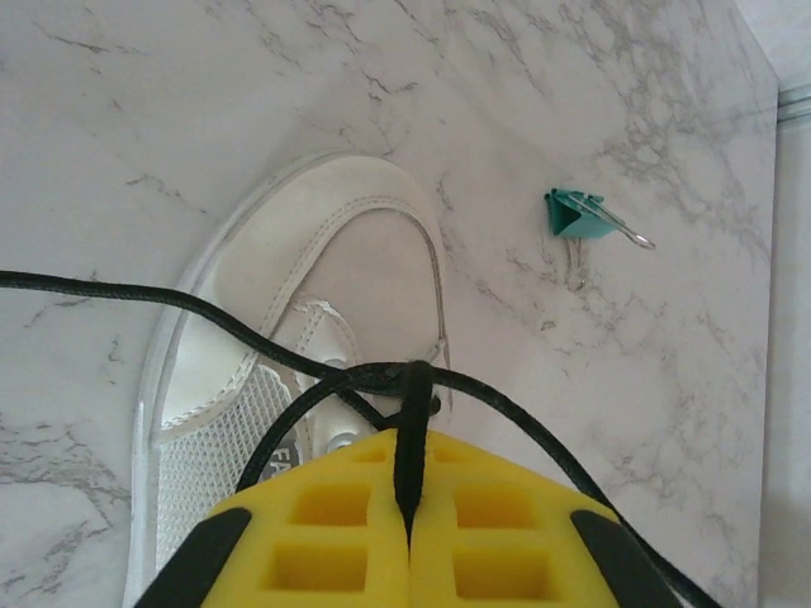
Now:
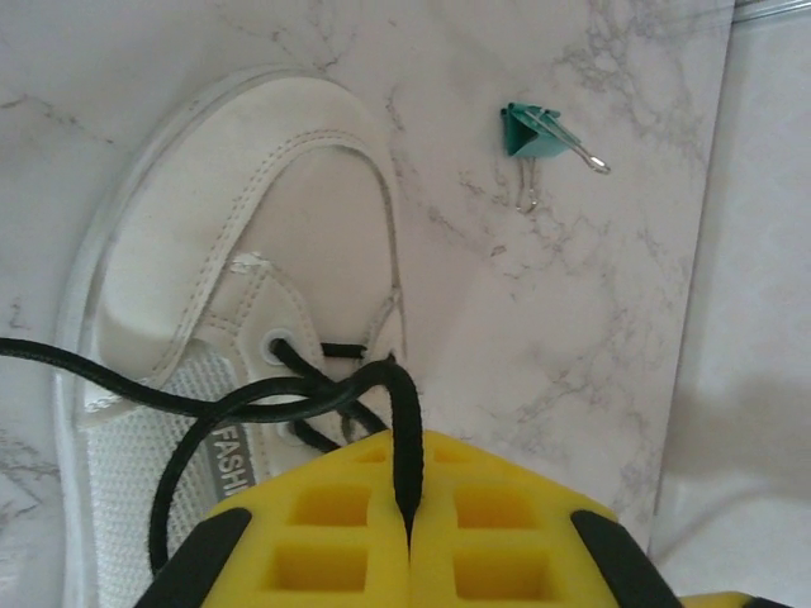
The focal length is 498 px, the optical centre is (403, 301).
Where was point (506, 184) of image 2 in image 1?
[553, 262]
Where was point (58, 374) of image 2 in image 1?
[142, 401]
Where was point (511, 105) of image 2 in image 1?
[554, 191]
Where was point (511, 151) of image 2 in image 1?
[556, 231]
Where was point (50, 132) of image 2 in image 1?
[159, 202]
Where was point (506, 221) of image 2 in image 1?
[554, 297]
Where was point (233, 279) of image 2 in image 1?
[295, 316]
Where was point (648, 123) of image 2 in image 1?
[697, 211]
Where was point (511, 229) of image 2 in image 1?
[560, 306]
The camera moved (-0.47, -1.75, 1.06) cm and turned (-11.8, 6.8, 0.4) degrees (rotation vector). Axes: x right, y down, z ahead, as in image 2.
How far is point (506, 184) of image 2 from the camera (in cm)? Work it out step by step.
Match in image 1: (553, 262)
Lens distortion: small
Without the rotation = (553, 262) rotated by (11.8, -6.8, -0.4) degrees = (494, 157)
Parallax in y = 157 − 184 = -27 px
Pixels from centre = 157 − 301 = -144 px
Depth = (focal length × move down − pixels from centre × move ahead) ÷ parallax = (498 × (-1.75) − (-144) × 1.06) ÷ (-27) = (-871.5 − (-152.64)) ÷ (-27) = -718.86 ÷ (-27) = 26.6 cm
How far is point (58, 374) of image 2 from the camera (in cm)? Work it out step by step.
Match in image 1: (142, 401)
Lens distortion: small
Without the rotation = (142, 401) rotated by (11.8, -6.8, -0.4) degrees = (68, 303)
Parallax in y = 303 − 374 = -71 px
Pixels from centre = 303 − 301 = 2 px
Depth = (focal length × move down − pixels from centre × move ahead) ÷ parallax = (498 × (-1.75) − 2 × 1.06) ÷ (-71) = (-871.5 − 2.12) ÷ (-71) = -873.62 ÷ (-71) = 12.3 cm
